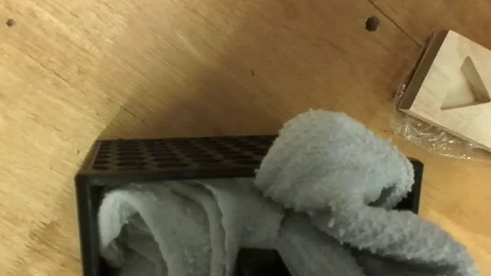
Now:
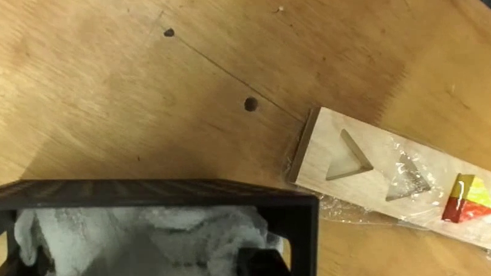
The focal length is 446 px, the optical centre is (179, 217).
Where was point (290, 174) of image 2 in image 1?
[403, 100]
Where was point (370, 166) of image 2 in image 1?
[487, 98]
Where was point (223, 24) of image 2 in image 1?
out of view
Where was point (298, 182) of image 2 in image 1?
[412, 108]
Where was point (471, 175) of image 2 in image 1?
out of view
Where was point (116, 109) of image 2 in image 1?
[236, 18]
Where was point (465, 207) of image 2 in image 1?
out of view
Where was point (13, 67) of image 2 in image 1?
out of view
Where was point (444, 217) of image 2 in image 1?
out of view
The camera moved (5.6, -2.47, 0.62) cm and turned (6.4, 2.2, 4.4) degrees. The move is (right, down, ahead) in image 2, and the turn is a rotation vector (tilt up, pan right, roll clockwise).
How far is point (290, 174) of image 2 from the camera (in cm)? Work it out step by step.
In image 1: (403, 100)
Lens distortion: small
Without the rotation = (403, 100) rotated by (-6.4, -2.2, -4.4) degrees = (370, 138)
Parallax in x = 370 - 290 = 80 px
Pixels from centre = 370 - 179 = 191 px
Depth = (focal length · move right - pixels from centre · move ahead) / parallax = (446 · 5.6 - 191 · 0.62) / 80 = (2497.6 - 118.42) / 80 = 2379.18 / 80 = 29.7 cm
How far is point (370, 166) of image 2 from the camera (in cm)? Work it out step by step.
In image 1: (487, 98)
Lens distortion: small
Without the rotation = (487, 98) rotated by (-6.4, -2.2, -4.4) degrees = (447, 131)
Parallax in x = 447 - 370 = 77 px
Pixels from centre = 447 - 179 = 268 px
Depth = (focal length · move right - pixels from centre · move ahead) / parallax = (446 · 5.6 - 268 · 0.62) / 77 = (2497.6 - 166.16) / 77 = 2331.44 / 77 = 30.3 cm
